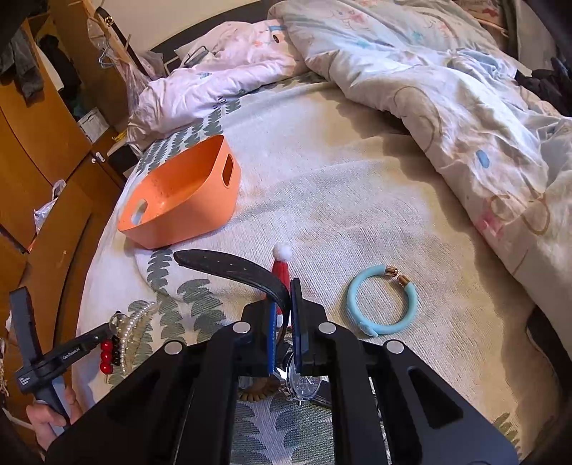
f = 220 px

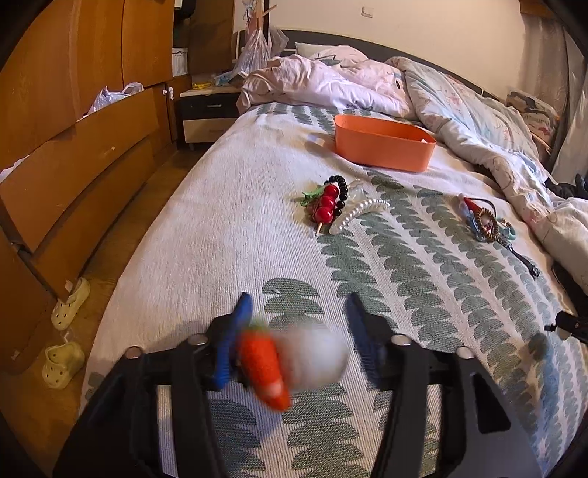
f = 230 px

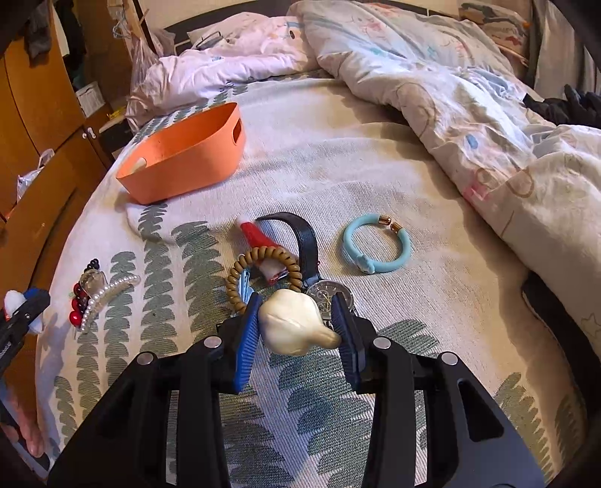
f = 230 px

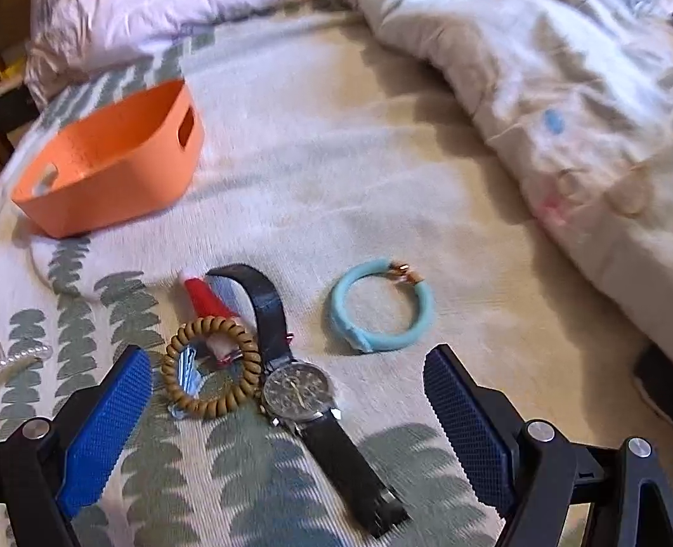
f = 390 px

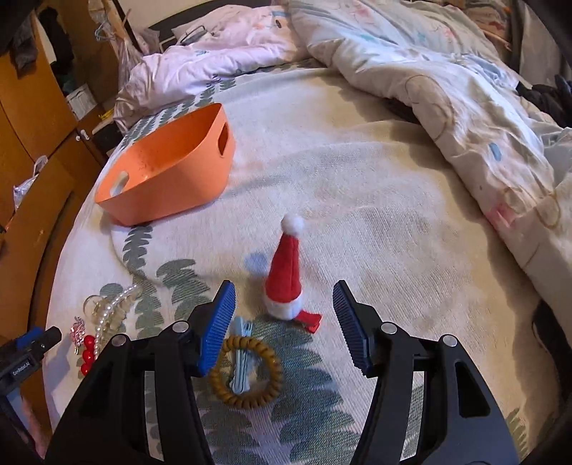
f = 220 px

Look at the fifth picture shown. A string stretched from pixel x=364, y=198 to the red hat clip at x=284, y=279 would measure 11.2 cm.
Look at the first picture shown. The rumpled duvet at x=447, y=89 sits 18.6 cm from the camera.
